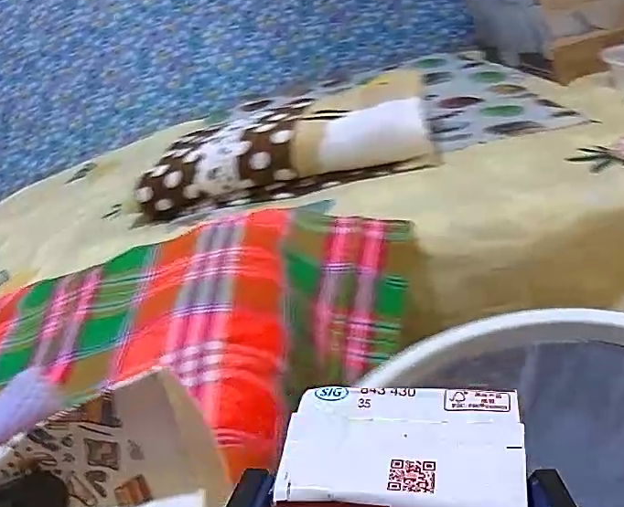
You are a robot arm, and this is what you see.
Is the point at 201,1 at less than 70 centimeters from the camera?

nope

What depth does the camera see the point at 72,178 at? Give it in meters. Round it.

roughly 1.42 meters

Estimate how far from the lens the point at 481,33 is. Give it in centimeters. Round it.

roughly 139 centimeters

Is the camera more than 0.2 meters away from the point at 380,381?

yep

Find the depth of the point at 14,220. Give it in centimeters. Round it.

roughly 130 centimeters

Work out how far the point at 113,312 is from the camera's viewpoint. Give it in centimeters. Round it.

roughly 47 centimeters

